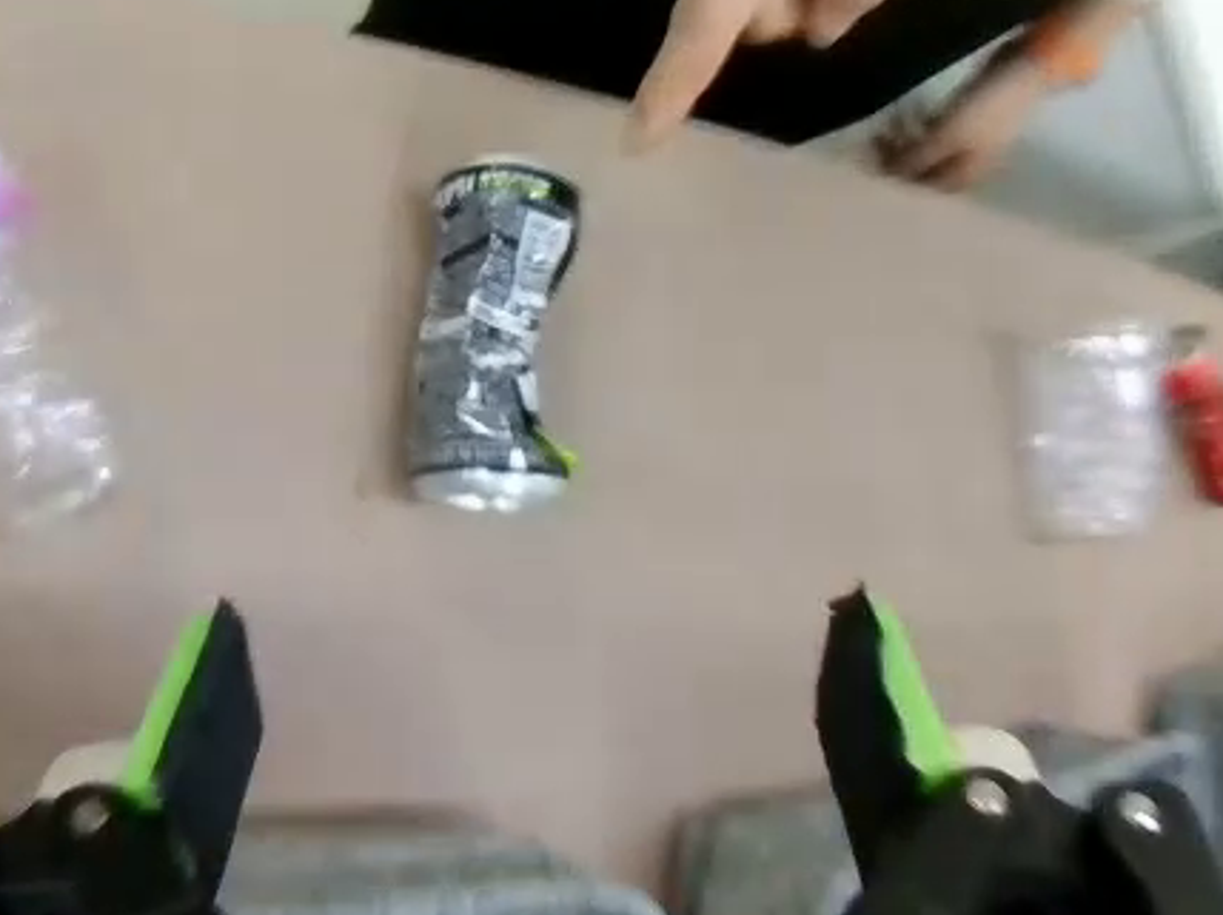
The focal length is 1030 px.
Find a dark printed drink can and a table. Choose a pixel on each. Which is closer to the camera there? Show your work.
Dark printed drink can: pixel (494, 337), depth: about 32.9 cm
Table: pixel (751, 428), depth: about 41.4 cm
Depths: 32.9 < 41.4
Closer to the camera: dark printed drink can
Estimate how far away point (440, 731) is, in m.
0.33
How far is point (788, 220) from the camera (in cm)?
45.6
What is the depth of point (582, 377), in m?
0.39
